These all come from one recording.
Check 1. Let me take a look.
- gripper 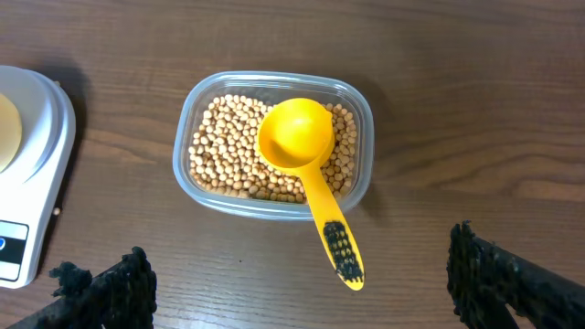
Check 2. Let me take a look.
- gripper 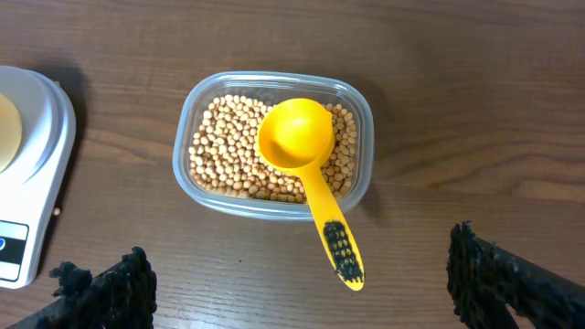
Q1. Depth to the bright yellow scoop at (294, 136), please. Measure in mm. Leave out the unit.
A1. 264

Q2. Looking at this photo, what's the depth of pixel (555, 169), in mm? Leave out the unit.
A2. 287

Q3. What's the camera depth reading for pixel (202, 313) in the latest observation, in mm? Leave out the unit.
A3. 280

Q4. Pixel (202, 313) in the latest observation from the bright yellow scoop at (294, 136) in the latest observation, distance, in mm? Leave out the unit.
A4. 188

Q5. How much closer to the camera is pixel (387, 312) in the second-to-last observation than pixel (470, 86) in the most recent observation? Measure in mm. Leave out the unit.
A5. 44

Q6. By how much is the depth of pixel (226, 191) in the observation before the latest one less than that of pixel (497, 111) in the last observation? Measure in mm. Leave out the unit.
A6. 58

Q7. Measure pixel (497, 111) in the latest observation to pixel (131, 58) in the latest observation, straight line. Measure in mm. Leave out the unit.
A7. 412

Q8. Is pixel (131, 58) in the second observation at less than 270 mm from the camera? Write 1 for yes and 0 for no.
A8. 0

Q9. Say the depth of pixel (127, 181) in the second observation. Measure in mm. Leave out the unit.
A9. 315

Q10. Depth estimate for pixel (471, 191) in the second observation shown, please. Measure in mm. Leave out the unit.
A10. 288

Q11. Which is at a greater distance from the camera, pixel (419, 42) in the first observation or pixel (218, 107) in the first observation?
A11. pixel (419, 42) in the first observation

